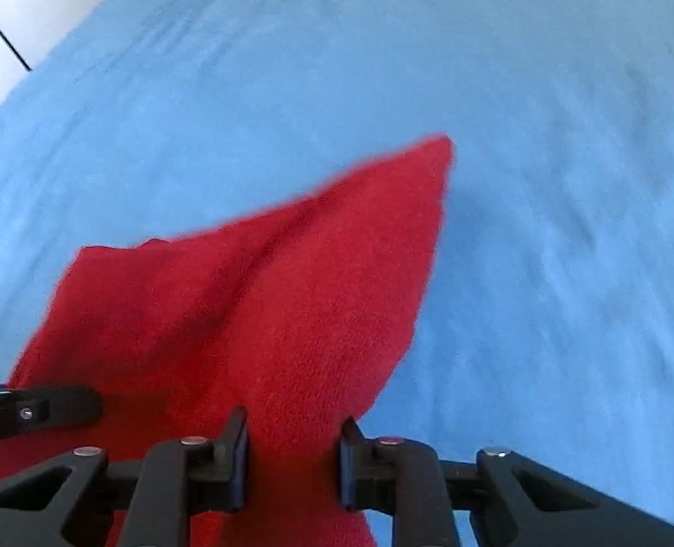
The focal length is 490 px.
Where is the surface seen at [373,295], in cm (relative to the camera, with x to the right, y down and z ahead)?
(1.2, 0.7, 15.3)

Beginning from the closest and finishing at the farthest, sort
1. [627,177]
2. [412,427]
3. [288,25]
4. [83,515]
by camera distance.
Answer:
1. [83,515]
2. [412,427]
3. [627,177]
4. [288,25]

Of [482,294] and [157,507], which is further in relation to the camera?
[482,294]

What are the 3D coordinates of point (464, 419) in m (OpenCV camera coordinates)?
(0.056, 0.062, 0.200)

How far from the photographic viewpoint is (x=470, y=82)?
35.0 centimetres

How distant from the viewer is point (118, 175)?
0.411 metres

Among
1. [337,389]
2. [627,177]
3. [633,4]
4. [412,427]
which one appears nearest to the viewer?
[337,389]

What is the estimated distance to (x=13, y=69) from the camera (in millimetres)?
975

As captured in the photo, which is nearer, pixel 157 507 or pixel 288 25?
pixel 157 507

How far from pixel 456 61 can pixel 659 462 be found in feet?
1.092

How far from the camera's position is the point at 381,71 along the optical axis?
0.392 m

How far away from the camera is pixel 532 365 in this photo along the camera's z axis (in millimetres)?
206

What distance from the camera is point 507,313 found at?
225mm

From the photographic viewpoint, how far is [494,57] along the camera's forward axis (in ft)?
1.199

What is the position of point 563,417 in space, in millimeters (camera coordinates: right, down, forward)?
(98, 59, 187)

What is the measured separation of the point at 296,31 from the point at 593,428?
1.597ft

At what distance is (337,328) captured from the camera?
0.145 metres

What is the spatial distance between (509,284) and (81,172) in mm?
420

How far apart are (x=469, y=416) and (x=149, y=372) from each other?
14.5 centimetres

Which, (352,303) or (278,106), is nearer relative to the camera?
(352,303)

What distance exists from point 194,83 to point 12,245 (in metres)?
0.255

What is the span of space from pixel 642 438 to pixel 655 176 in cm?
16.4

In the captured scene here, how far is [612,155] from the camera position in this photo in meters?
0.269
